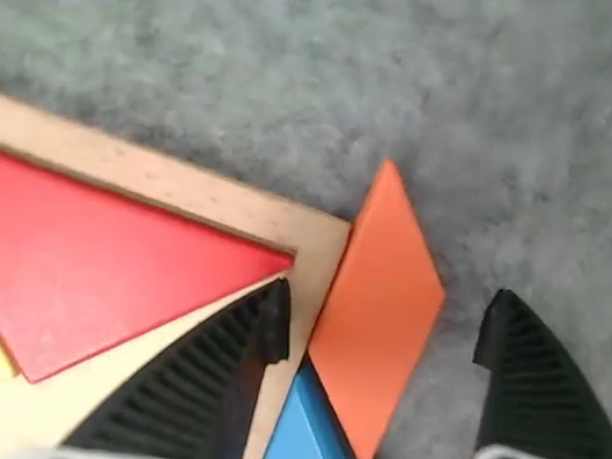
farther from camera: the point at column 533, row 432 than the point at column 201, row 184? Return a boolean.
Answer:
False
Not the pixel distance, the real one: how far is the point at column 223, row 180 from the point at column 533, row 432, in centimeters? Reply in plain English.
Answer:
Somewhere around 7.6cm.
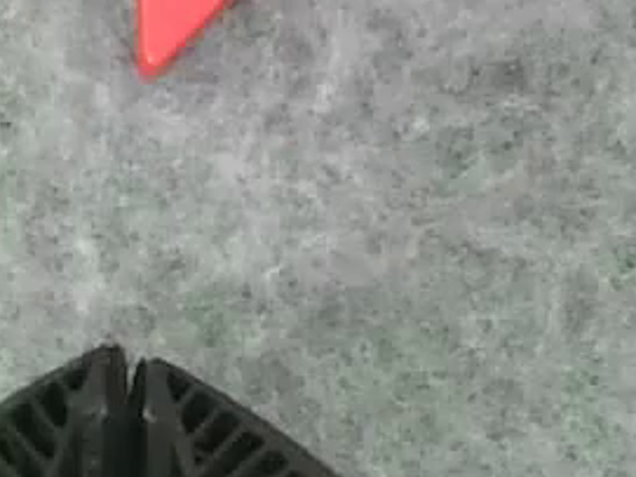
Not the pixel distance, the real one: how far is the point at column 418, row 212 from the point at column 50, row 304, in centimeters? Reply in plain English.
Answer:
Somewhere around 4.9cm.
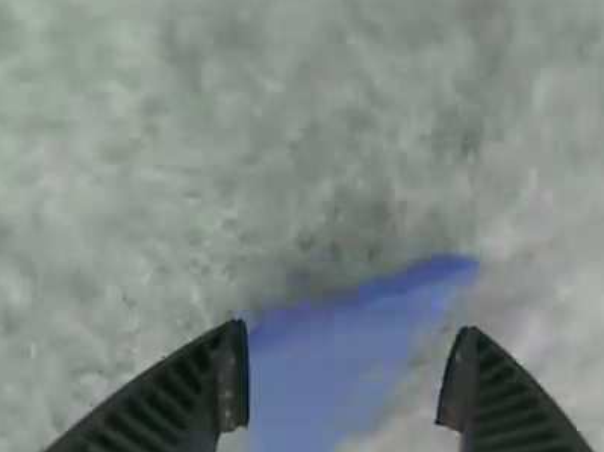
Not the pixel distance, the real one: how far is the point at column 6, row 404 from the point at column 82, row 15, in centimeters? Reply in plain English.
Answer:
Somewhere around 8.0cm.
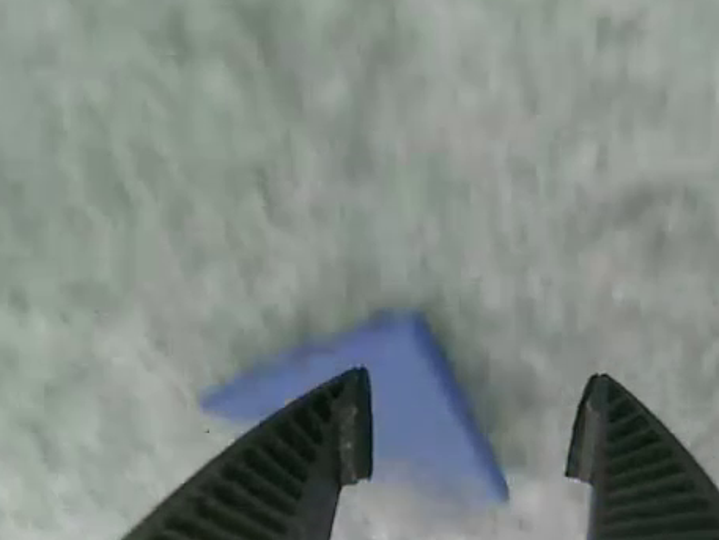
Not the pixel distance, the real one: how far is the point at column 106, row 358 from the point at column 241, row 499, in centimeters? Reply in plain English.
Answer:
Somewhere around 7.3cm.
